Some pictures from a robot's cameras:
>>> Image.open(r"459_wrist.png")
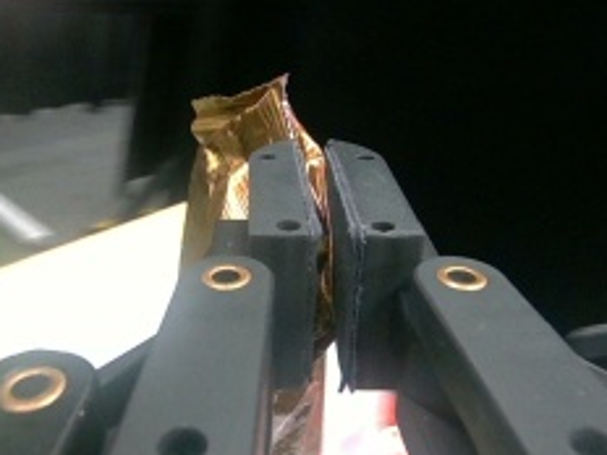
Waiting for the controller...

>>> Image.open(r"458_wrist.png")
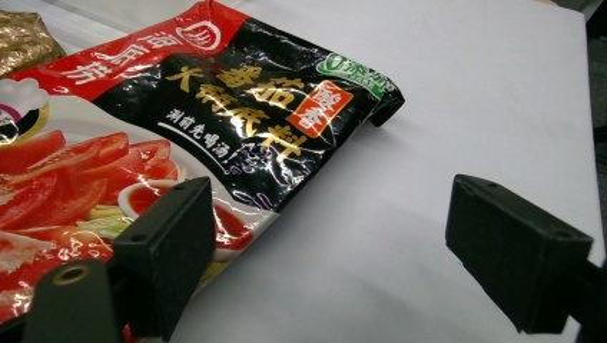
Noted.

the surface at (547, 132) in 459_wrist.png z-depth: 43.0 inches
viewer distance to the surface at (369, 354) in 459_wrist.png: 3.5 inches
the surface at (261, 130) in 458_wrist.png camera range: 5.1 inches
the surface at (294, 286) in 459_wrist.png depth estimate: 3.4 inches
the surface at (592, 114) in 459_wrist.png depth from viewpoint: 41.2 inches
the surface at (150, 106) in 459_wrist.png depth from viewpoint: 57.4 inches
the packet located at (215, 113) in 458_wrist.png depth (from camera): 5.2 inches
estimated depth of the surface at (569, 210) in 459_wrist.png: 43.6 inches
